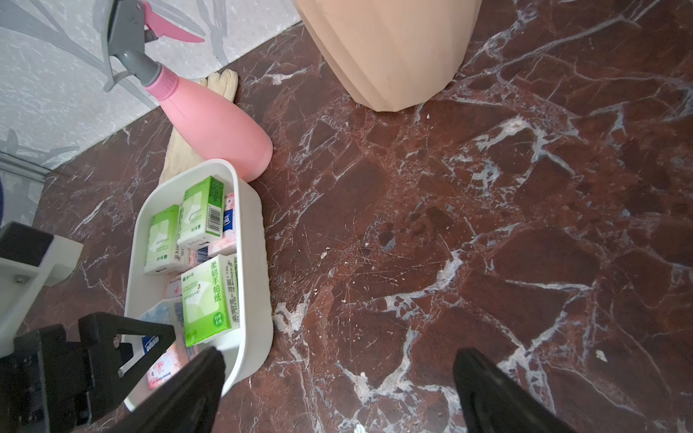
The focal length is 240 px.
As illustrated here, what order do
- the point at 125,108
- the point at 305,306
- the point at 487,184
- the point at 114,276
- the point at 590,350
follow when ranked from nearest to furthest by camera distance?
the point at 590,350
the point at 487,184
the point at 305,306
the point at 114,276
the point at 125,108

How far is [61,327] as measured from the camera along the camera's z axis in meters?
0.167

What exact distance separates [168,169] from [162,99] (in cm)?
21.3

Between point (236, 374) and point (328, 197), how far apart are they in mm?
193

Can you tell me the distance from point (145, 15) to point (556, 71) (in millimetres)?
407

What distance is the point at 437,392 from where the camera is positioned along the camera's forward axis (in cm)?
21.0

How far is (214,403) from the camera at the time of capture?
3.48 inches

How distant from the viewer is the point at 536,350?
19.7 cm

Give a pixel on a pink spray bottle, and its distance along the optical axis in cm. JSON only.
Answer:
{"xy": [213, 127], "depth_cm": 28.6}

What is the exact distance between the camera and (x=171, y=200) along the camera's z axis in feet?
1.108

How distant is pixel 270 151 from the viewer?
1.157 feet

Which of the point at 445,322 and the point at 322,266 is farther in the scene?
the point at 322,266

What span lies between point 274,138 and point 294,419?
0.330 meters

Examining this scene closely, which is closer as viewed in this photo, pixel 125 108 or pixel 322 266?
pixel 322 266

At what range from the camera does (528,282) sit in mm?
211

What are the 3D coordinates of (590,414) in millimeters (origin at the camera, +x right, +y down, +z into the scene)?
(183, 133, 176)

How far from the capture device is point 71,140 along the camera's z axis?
58.5 centimetres

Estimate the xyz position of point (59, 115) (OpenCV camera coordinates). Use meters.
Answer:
(-0.609, -0.210, 0.530)
